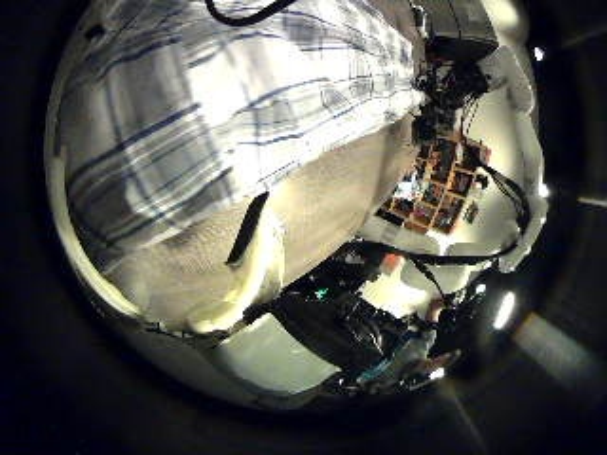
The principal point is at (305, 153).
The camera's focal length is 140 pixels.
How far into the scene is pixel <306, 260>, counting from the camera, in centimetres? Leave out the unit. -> 20.1
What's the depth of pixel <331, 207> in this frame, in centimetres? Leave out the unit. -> 20.3
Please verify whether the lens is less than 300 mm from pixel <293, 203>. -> yes
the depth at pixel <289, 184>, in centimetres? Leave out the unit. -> 14.1
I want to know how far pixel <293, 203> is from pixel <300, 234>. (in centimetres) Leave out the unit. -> 5.5
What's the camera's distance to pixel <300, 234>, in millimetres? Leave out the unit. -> 172
